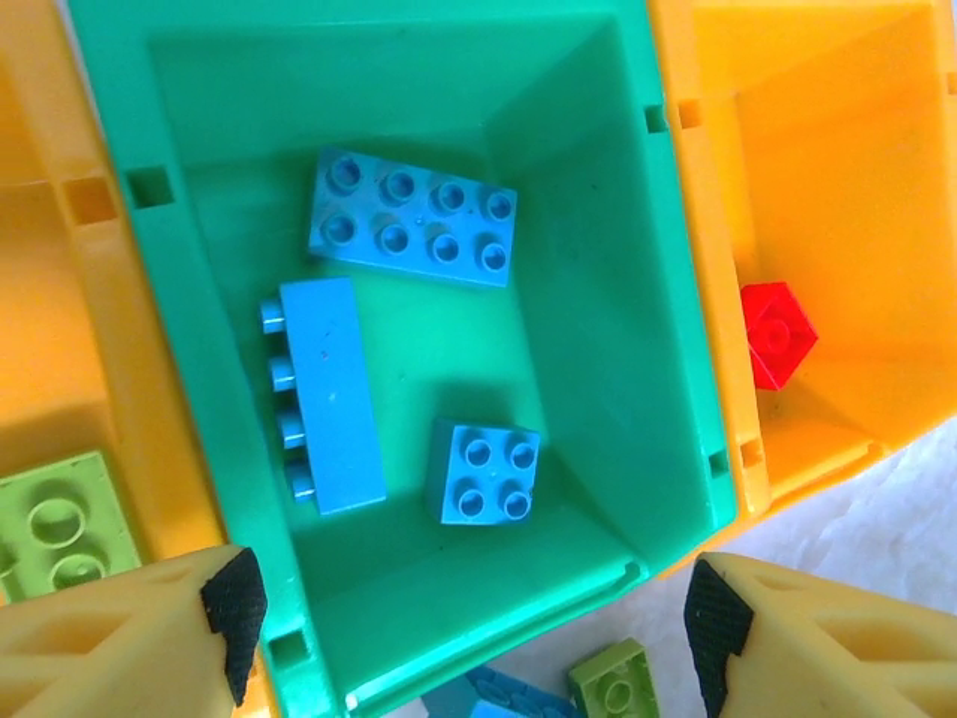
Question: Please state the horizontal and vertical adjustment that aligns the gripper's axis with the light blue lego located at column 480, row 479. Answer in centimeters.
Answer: right 0.2; down 4.5

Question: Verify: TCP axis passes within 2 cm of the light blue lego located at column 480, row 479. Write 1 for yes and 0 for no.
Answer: 0

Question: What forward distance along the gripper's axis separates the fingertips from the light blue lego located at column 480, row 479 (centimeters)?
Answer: 8.6

